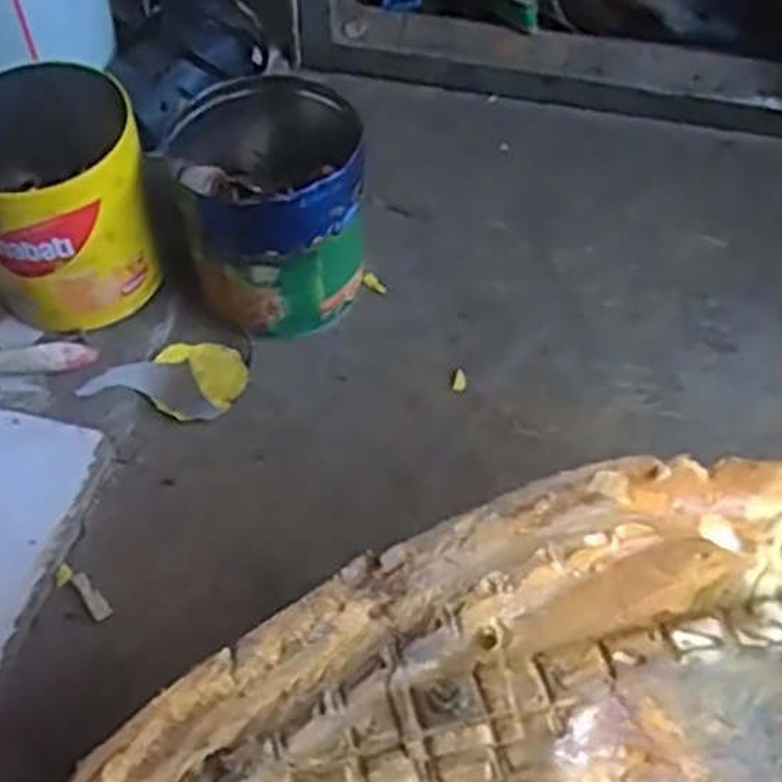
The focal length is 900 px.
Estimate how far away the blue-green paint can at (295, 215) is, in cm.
74.6
